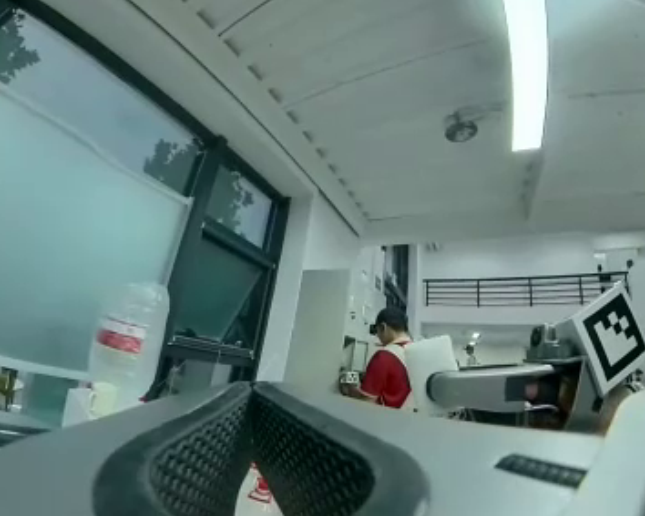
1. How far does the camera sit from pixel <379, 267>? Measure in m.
approximately 4.37 m
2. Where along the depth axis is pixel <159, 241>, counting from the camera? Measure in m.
approximately 1.46 m
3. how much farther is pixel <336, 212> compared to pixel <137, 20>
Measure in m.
approximately 2.00 m
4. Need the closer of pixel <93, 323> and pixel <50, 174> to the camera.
pixel <50, 174>
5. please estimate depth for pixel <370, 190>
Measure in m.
approximately 2.91 m
